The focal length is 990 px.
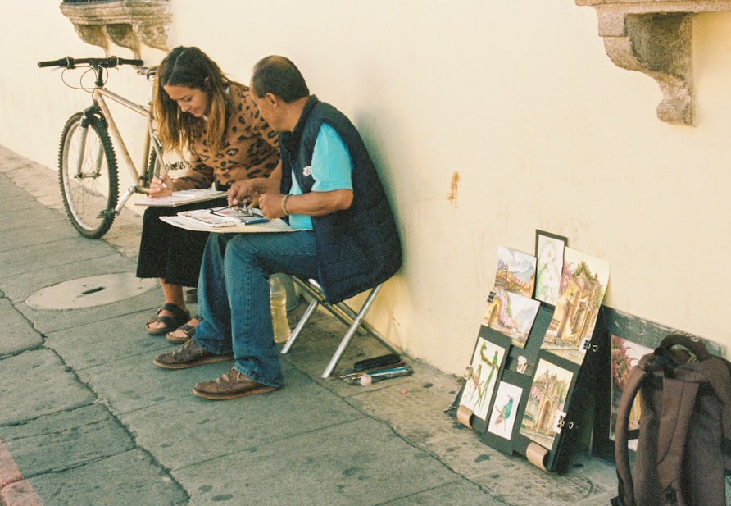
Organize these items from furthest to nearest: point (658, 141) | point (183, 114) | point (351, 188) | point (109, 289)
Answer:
point (109, 289) > point (183, 114) > point (351, 188) > point (658, 141)

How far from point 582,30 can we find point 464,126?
30.1 inches

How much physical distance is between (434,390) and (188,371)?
1.21 meters

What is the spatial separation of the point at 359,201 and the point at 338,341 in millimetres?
981

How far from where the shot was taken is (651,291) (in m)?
3.10

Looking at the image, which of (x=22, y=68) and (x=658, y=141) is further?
(x=22, y=68)

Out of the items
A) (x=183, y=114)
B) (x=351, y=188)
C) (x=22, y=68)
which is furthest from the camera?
(x=22, y=68)

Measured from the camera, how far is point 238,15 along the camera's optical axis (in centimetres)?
551

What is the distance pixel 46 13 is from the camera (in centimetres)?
923

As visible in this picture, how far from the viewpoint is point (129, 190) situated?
6694 mm

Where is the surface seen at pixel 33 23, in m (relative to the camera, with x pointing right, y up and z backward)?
(-3.24, 2.24, -9.68)

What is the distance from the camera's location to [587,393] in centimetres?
333

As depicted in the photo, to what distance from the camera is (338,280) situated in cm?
413

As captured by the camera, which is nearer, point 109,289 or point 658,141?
point 658,141

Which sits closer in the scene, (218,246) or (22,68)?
(218,246)

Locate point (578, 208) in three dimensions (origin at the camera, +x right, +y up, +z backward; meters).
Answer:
(0.71, 0.15, -3.32)

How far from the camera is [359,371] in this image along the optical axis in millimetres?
4368

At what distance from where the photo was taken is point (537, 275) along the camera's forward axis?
355 cm

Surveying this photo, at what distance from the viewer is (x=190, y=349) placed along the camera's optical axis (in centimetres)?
464

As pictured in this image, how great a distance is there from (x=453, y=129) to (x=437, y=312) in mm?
830

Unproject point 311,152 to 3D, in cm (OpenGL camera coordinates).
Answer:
(-23, 42, -409)

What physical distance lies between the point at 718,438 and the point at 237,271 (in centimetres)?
214

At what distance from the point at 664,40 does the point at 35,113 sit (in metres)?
8.72
